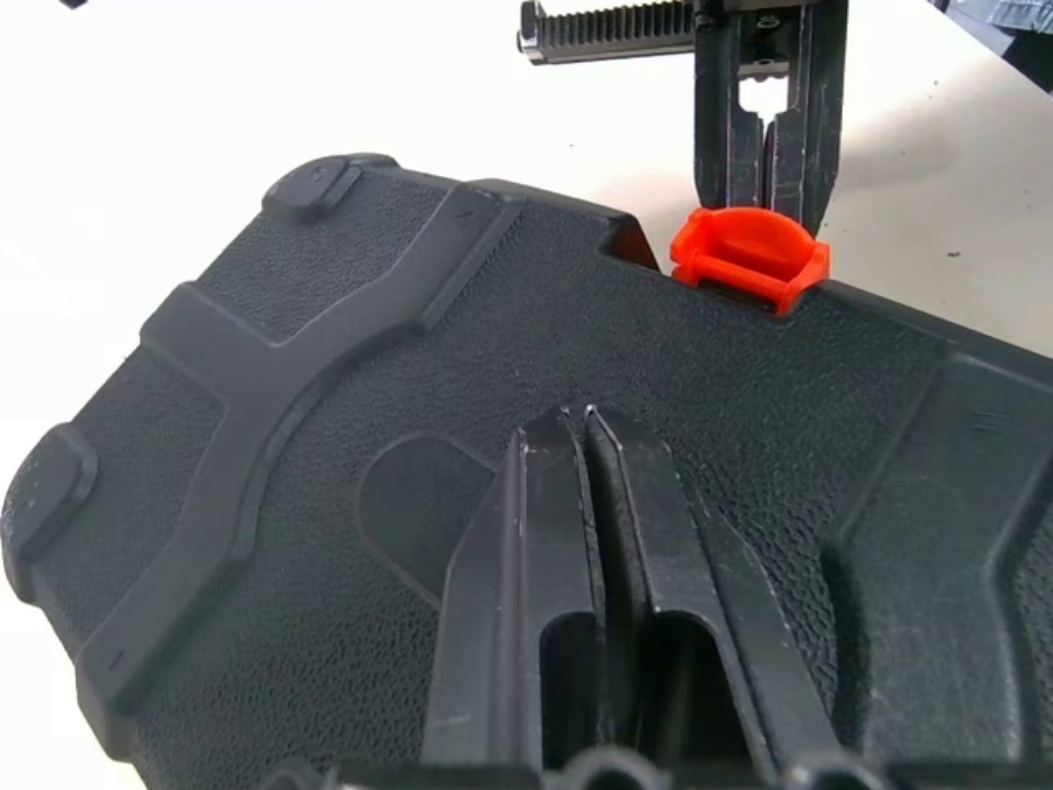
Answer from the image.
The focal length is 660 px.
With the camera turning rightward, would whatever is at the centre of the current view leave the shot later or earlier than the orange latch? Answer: Earlier
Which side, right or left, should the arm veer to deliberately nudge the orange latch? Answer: Right
